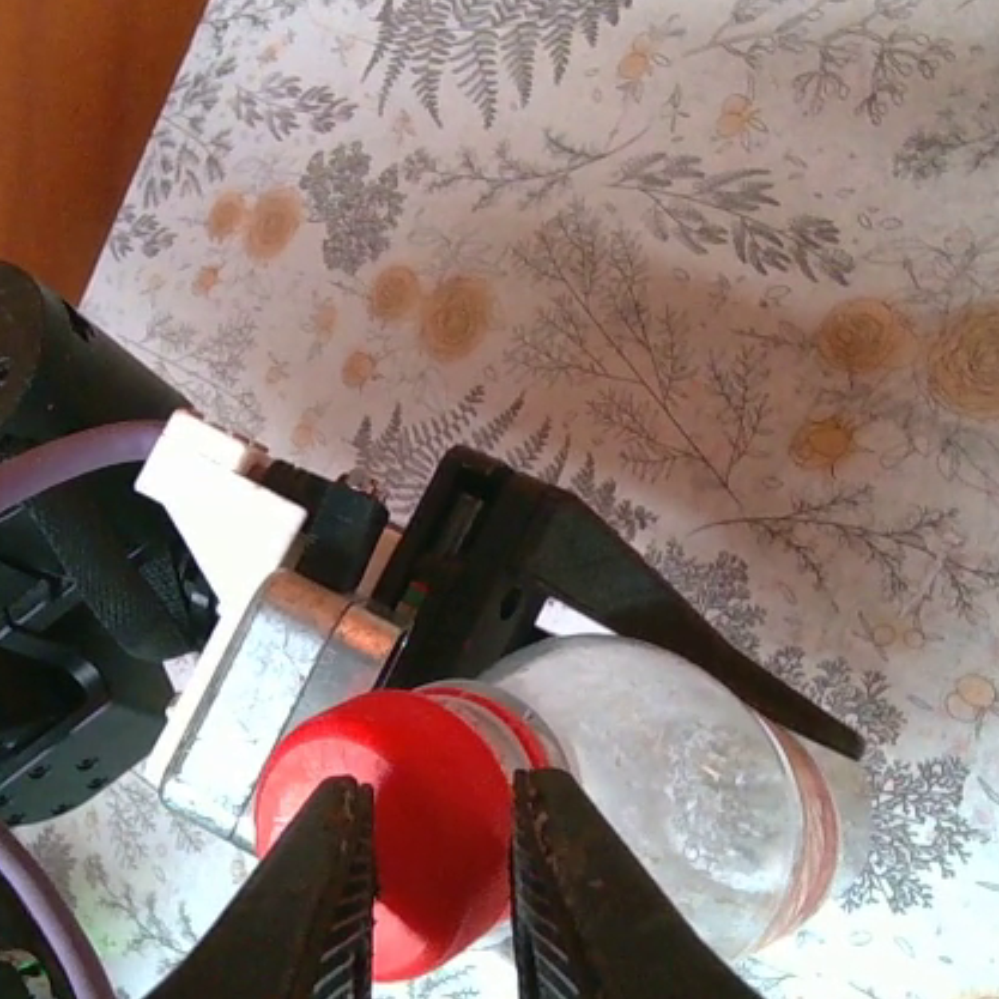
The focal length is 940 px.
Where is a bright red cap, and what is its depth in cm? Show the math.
Position in the image: (442, 789)
Opposite edges: (303, 725), (492, 925)
Span in the image = sqrt((492 - 303)^2 + (925 - 725)^2) = 275 px
Real span: about 3.0 cm
Distance from the camera = focal length * real span / span in the image = 940 * 3.0 / 275 = 10.3 cm
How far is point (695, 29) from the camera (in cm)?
37.8
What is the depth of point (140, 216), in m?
0.587
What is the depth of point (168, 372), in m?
0.542
